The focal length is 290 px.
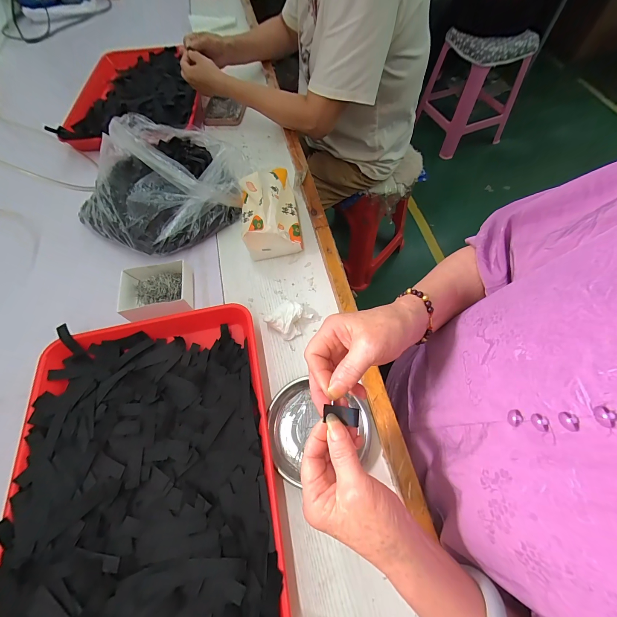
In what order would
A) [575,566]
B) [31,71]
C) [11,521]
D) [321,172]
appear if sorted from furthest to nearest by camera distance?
[31,71], [321,172], [11,521], [575,566]

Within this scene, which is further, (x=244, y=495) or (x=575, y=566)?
(x=244, y=495)

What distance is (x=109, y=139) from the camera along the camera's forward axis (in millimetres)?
496

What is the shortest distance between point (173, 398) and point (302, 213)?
381mm

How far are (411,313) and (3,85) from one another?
4.398 ft

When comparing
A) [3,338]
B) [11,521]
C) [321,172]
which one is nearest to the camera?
[11,521]

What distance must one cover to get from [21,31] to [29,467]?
141.1 centimetres

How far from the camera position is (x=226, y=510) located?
0.322m

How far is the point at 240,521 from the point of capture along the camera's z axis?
12.39 inches

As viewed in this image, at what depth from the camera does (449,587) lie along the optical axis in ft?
0.709

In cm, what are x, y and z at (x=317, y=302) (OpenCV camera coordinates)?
(1.5, -1.0, 46.4)

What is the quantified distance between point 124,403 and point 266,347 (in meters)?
0.195

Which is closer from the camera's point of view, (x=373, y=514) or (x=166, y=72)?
(x=373, y=514)

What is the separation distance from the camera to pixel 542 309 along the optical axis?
0.742ft

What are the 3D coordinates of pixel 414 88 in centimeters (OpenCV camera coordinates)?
(23.1, -47.9, 62.8)

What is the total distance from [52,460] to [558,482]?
0.499 metres

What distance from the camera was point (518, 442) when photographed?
0.210m

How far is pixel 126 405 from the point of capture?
1.213 feet

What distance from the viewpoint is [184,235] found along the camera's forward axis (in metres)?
0.497

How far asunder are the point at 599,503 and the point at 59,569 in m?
0.470

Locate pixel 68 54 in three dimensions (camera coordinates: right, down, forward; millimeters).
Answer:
(-802, -847, 964)

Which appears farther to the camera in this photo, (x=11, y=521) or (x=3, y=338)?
(x=3, y=338)

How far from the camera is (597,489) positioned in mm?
162
